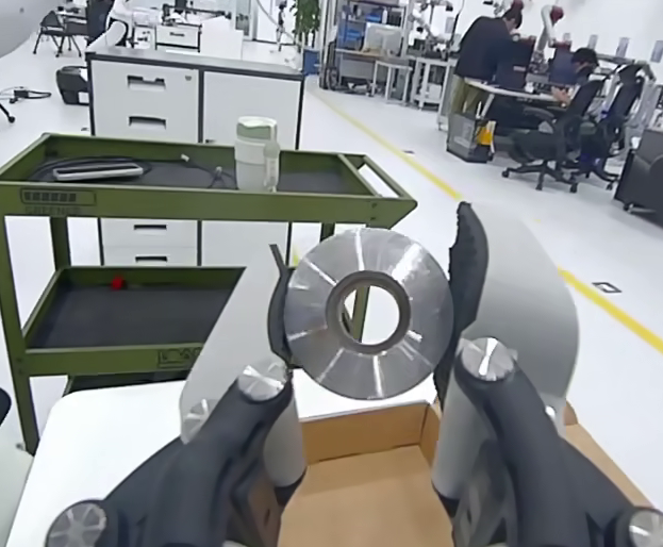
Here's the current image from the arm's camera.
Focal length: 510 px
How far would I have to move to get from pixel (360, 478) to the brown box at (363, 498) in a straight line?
0.03 m
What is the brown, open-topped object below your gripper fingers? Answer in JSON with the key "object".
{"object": "cardboard box"}
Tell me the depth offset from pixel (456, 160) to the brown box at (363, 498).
-3.79 m
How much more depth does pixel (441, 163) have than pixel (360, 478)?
3.58 m
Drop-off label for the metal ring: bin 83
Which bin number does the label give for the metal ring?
The label says the metal ring goes in bin 83.
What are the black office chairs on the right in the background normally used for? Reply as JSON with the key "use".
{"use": "sitting on"}
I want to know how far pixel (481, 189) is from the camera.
3.64 m
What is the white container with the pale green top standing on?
The green cart's top shelf
